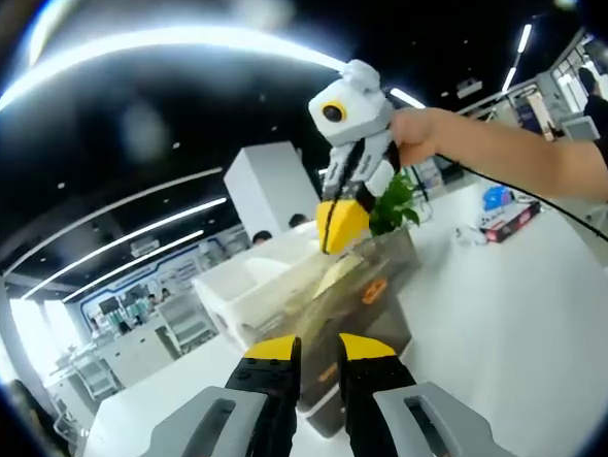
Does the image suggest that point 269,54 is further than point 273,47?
Yes

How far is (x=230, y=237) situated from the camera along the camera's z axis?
16.958 feet

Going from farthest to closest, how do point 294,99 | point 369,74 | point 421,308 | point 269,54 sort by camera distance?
point 294,99 > point 269,54 > point 421,308 > point 369,74

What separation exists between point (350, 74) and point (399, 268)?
22.0 cm

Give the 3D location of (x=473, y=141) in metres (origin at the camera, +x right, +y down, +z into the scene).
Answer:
(0.219, -0.116, 0.205)

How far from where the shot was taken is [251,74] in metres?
2.022

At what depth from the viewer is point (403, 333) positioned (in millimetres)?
301

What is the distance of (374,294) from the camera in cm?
19.8

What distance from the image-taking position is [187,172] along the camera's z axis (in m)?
3.123

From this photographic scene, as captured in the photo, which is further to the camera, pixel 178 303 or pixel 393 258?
pixel 178 303

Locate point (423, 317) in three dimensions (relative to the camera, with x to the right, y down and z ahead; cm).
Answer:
(22.7, 17.0, 35.0)

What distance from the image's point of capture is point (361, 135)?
0.208m

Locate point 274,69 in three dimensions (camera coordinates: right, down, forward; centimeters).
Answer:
(-37.7, -189.3, 209.7)

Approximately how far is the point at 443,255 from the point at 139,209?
13.938 ft

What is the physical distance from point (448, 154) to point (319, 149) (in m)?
4.186

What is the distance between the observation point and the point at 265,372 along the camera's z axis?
0.230 ft

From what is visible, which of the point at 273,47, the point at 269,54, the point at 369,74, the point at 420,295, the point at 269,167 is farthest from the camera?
the point at 269,167

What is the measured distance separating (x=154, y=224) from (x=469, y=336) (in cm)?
479.7

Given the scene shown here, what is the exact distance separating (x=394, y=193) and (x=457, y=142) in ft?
1.227

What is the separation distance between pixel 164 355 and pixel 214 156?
2913mm

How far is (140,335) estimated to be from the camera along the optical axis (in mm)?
1779

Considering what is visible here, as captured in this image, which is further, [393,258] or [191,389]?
[191,389]

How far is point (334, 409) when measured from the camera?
192 mm
